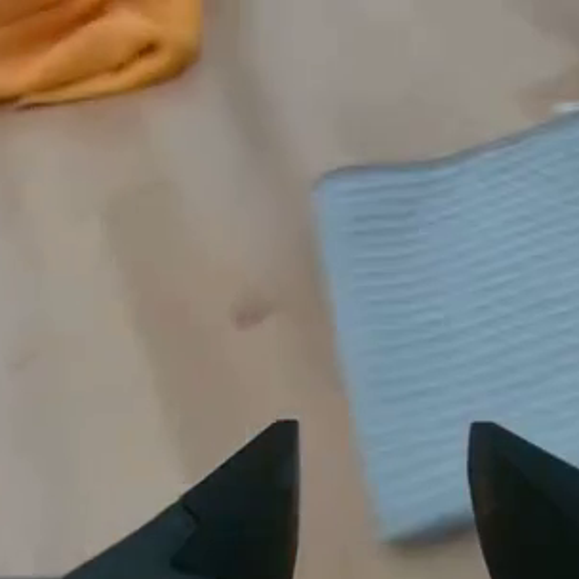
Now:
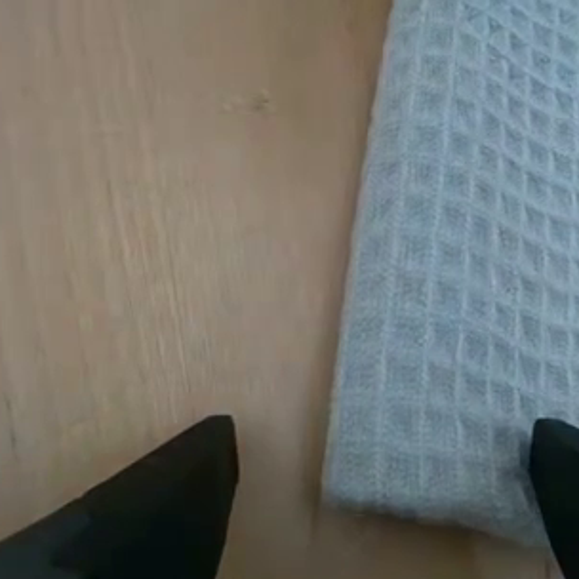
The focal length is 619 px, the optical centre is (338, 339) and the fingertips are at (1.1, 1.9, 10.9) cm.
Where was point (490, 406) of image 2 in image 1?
[442, 436]
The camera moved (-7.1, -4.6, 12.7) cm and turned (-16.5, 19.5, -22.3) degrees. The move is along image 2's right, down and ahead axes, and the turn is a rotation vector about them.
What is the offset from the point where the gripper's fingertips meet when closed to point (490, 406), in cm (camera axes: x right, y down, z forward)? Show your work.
In image 1: (442, 436)
Lens distortion: small
Corrected for the turn = (442, 436) rotated by (16.5, -19.5, 22.3) degrees = (223, 250)
Disparity in x = 223 − 490 = -267 px
Pixels from centre = 223 − 338 = -115 px
Depth = (focal length × move right − pixels from centre × move ahead) / disparity = (619 × (-7.1) − (-115) × 12.7) / (-267) = (-4394.9 − (-1460.5)) / (-267) = -2934.4 / (-267) = 11.0 cm
Right of the camera = (x − centre x) × depth / focal length = (490 − 338) × 11.0 / 619 = 2.7 cm
Down from the camera = (y − centre y) × depth / focal length = (406 − 339) × 11.0 / 619 = 1.2 cm
Offset = (right, down, depth) − fingertips = (2.7, 1.2, 11.0) − (1.1, 1.9, 10.9) = (1.6, -0.7, 0.1) cm
Would the fingertips close on that exact spot? yes
